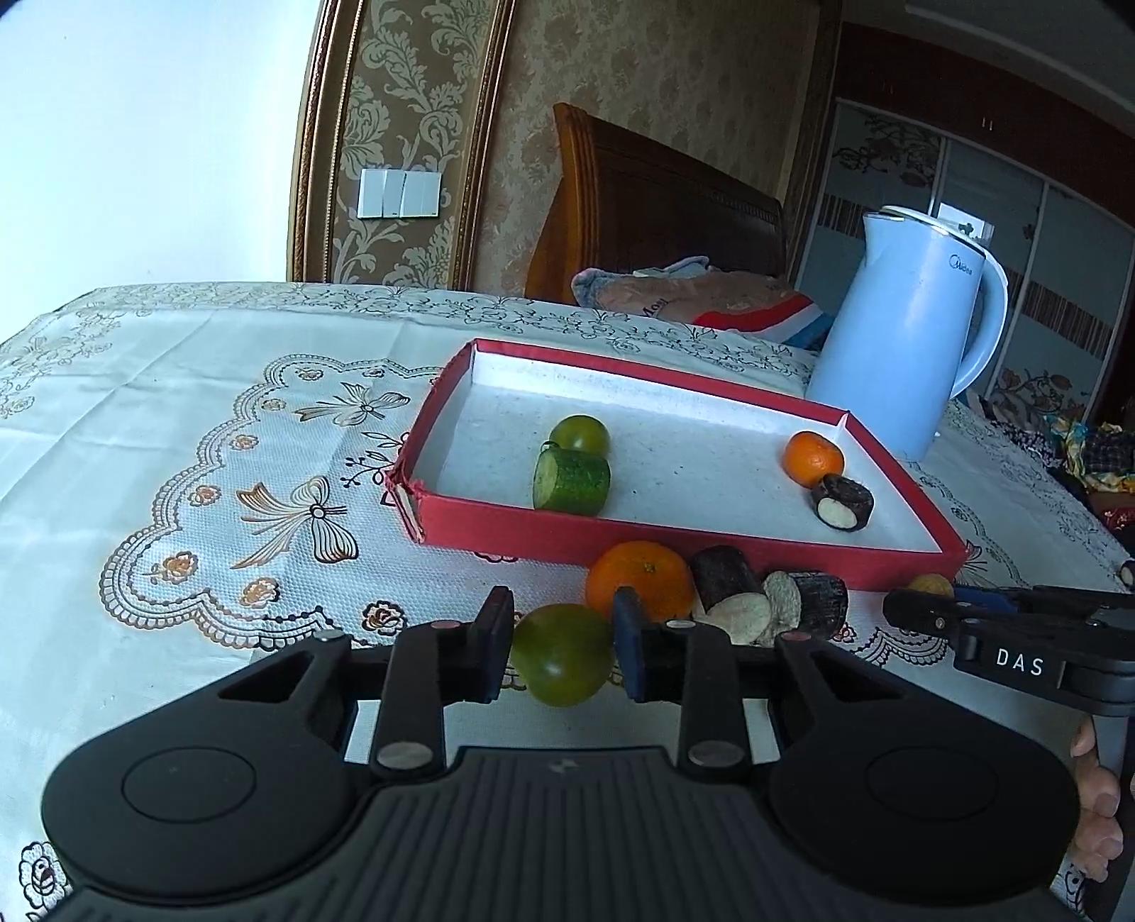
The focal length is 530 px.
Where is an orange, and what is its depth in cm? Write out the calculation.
Position in the image: (648, 568)
Edge pixels: (587, 575), (693, 584)
Apparent size = sqrt((693 - 587)^2 + (584 - 575)^2) = 106 px
Physical size: about 4.2 cm
Depth = focal length * physical size / apparent size = 530 * 4.2 / 106 = 21.0 cm
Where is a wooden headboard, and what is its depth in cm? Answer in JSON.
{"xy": [636, 203], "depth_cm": 130.0}
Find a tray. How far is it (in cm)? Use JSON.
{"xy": [699, 478], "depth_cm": 32.8}
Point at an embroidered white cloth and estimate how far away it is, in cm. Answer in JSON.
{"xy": [198, 446], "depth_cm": 25.7}
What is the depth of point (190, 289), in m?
0.507
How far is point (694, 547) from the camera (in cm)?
22.4
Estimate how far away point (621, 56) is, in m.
1.113
